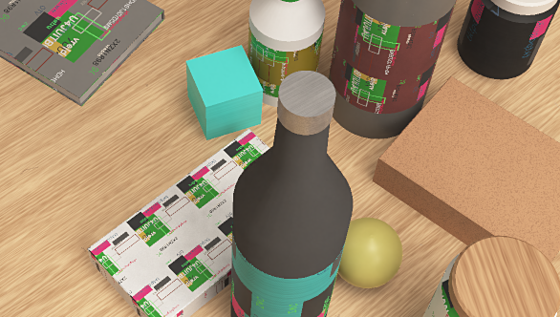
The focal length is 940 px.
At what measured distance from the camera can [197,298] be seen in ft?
2.38

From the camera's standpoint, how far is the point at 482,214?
2.496 ft

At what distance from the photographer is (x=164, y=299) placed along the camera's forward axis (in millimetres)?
720

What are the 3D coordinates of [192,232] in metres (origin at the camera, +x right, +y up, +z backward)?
(-0.071, -0.060, -0.752)

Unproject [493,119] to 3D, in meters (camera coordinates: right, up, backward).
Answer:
(0.183, 0.033, -0.811)

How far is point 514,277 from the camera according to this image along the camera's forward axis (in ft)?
2.05

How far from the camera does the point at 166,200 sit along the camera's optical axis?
76.6cm

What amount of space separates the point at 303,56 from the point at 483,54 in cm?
17.4

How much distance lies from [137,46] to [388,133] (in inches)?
9.83

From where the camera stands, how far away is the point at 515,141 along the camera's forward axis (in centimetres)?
80.0

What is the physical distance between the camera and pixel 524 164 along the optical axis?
2.585 ft

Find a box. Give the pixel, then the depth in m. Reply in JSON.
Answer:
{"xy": [179, 241], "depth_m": 0.748}

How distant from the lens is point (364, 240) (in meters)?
0.72

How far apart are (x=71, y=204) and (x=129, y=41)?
17.1 cm
